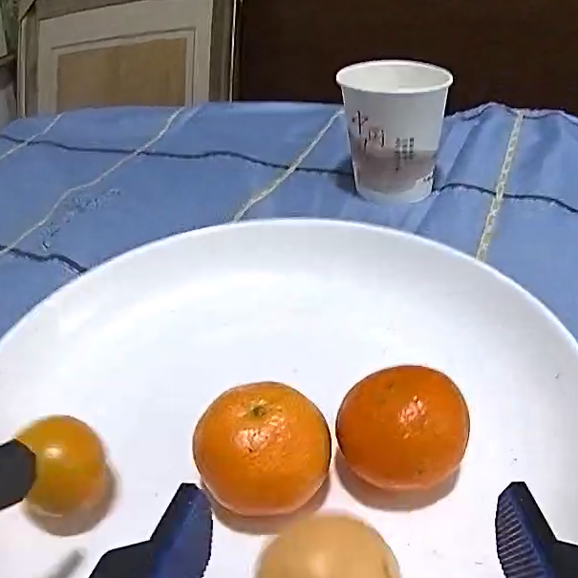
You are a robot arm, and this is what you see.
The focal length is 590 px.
Looking at the gripper camera image, is the paper cup wider than 50 mm? Return a boolean.
True
Left or right: which way does the small yellow-orange fruit @ (x=62, y=463) travel to reach the paper cup in this shot?
right
Left or right: which way does the small yellow-orange fruit @ (x=62, y=463) travel to reach the white plate @ (x=181, y=306) in this shot?
right
The white plate @ (x=181, y=306) is the target. Does the small yellow-orange fruit @ (x=62, y=463) need to go farther from the camera or closer to it to reach it? Answer with one word.
farther
Camera-relative depth: does the paper cup move closer or farther to get to the small yellow-orange fruit @ (x=62, y=463)?
closer
Moving the white plate @ (x=181, y=306) toward the small yellow-orange fruit @ (x=62, y=463): up or down, as seen in the picture?
down
